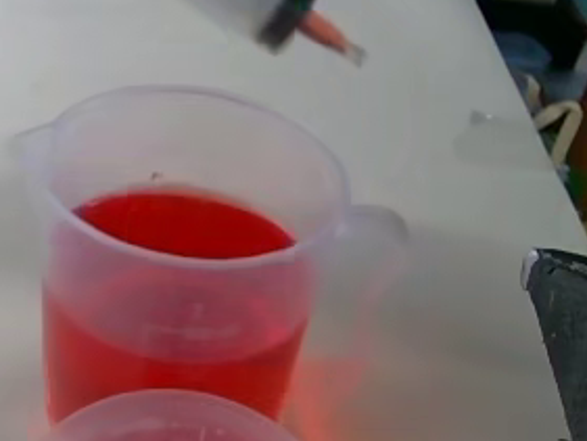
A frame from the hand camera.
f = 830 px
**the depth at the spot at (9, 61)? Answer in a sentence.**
I'd estimate 47.7 centimetres.

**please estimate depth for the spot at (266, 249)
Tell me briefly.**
About 27.9 centimetres.

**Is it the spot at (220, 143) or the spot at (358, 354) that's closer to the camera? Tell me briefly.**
The spot at (220, 143), I think.

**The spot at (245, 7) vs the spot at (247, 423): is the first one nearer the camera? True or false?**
False.

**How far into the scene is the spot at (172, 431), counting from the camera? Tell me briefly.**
20.6 centimetres.

